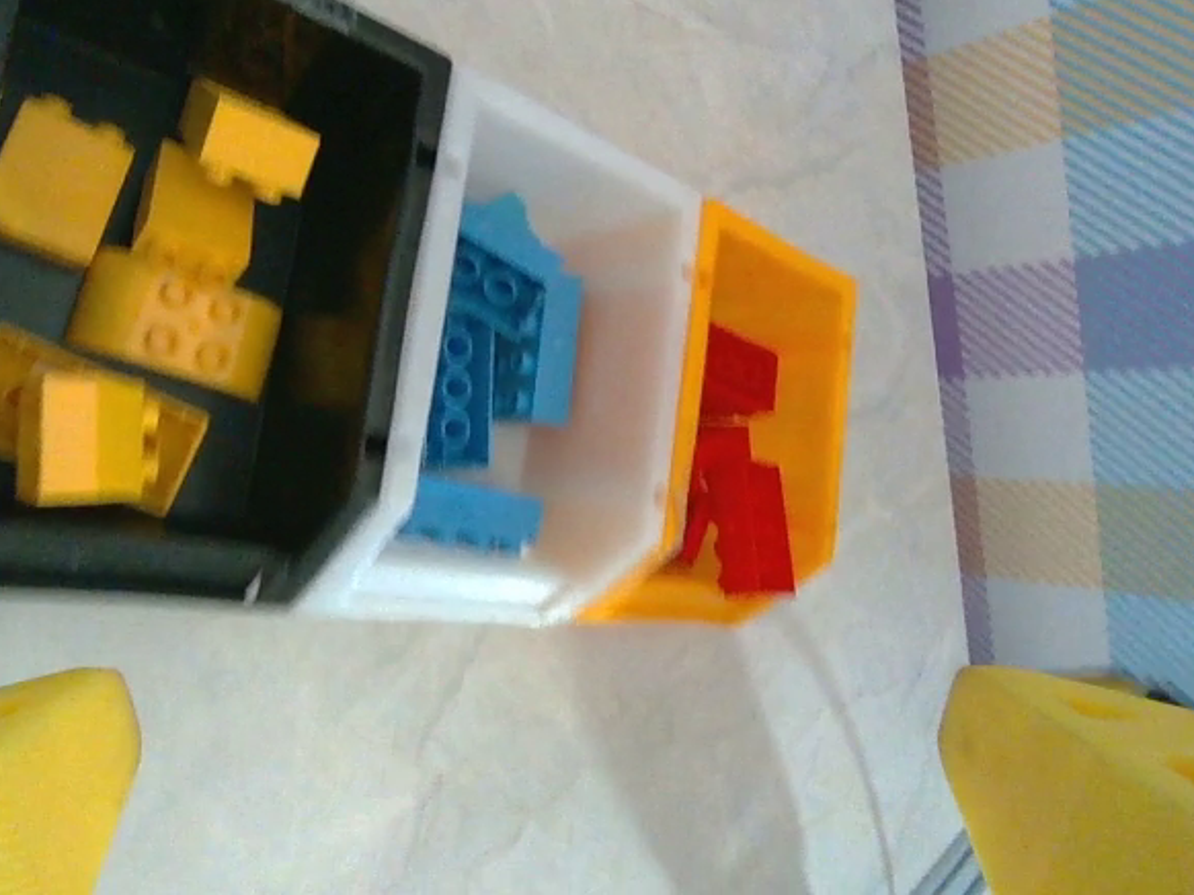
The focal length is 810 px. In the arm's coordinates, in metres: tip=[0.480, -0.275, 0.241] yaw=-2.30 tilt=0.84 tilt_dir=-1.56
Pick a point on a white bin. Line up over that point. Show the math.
White bin: pixel (616, 321)
Spot straight below the gripper: (142, 564)
Error right in the picture ≈ 0.176 m
Error up in the picture ≈ 0.086 m
Picture right, in the arm's axes = (cos(yaw), sin(yaw)) = (cos(-2.30), sin(-2.30)) = (-0.666, -0.746)
Picture up, in the arm's axes = (-sin(yaw), cos(yaw)) = (0.746, -0.666)
Move = error right × picture right + error up × picture up = 0.176 × (-0.666, -0.746) + 0.086 × (0.746, -0.666) = (-0.053, -0.189) m
Target = tip + move = (0.480, -0.275) + (-0.053, -0.189) = (0.427, -0.464) m
Distance to move = √((-0.053)² + (-0.189)²) = 0.196 m
Already lined up (within 0.02 m)? 0.196 ≥ 0.02, so no
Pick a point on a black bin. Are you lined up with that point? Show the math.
Black bin: pixel (74, 553)
Spot straight below the gripper: (142, 564)
Error right in the picture ≈ -0.017 m
Error up in the picture ≈ 0.004 m
Picture right, in the arm's axes = (cos(yaw), sin(yaw)) = (cos(-2.30), sin(-2.30)) = (-0.666, -0.746)
Picture up, in the arm's axes = (-sin(yaw), cos(yaw)) = (0.746, -0.666)
Move = error right × picture right + error up × picture up = -0.017 × (-0.666, -0.746) + 0.004 × (0.746, -0.666) = (0.014, 0.010) m
Target = tip + move = (0.480, -0.275) + (0.014, 0.010) = (0.494, -0.265) m
Distance to move = √(0.014² + 0.010²) = 0.017 m
Lined up (within 0.02 m)? 0.017 < 0.02, so yes
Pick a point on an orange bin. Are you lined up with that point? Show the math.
Orange bin: pixel (790, 321)
Spot straight below the gripper: (142, 564)
Error right in the picture ≈ 0.292 m
Error up in the picture ≈ 0.098 m
Picture right, in the arm's axes = (cos(yaw), sin(yaw)) = (cos(-2.30), sin(-2.30)) = (-0.666, -0.746)
Picture up, in the arm's axes = (-sin(yaw), cos(yaw)) = (0.746, -0.666)
Move = error right × picture right + error up × picture up = 0.292 × (-0.666, -0.746) + 0.098 × (0.746, -0.666) = (-0.121, -0.283) m
Target = tip + move = (0.480, -0.275) + (-0.121, -0.283) = (0.359, -0.558) m
Distance to move = √((-0.121)² + (-0.283)²) = 0.308 m
Lined up (within 0.02 m)? 0.308 ≥ 0.02, so no
